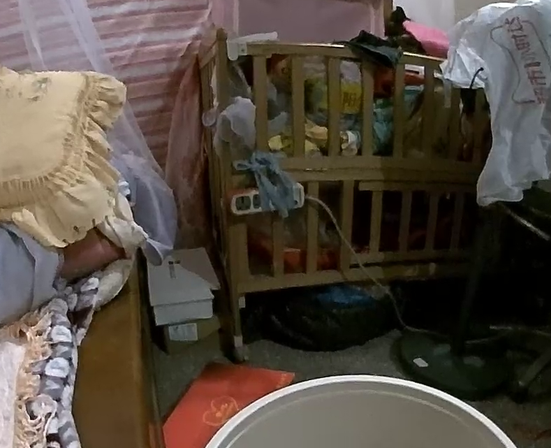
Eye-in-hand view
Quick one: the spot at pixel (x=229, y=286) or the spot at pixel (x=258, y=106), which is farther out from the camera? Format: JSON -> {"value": "spot at pixel (x=229, y=286)"}
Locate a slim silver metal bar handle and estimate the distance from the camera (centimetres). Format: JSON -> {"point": null, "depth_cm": null}
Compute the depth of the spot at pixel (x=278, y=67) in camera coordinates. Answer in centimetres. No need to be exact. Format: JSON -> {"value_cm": 97}
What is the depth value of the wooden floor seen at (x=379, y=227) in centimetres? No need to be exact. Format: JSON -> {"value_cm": null}
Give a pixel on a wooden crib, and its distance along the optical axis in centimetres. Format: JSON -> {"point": [350, 166], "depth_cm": 107}
